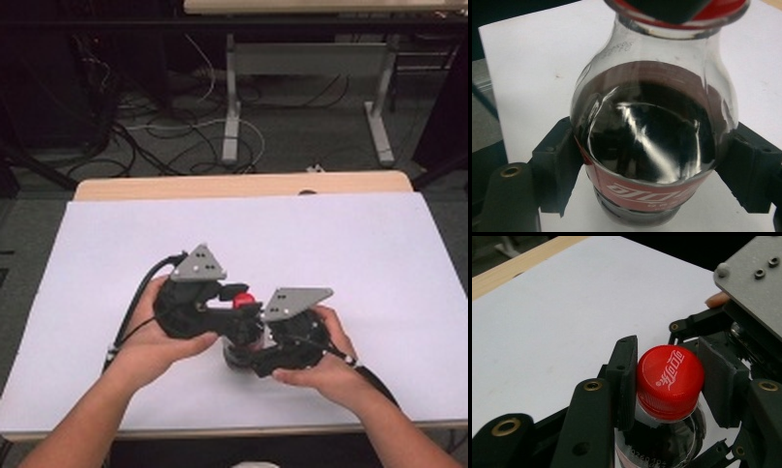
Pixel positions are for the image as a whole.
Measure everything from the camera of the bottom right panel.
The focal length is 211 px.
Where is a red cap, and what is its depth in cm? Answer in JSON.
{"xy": [670, 375], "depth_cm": 9.0}
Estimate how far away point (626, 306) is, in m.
0.393
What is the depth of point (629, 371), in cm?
8.0
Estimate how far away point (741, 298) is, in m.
0.103
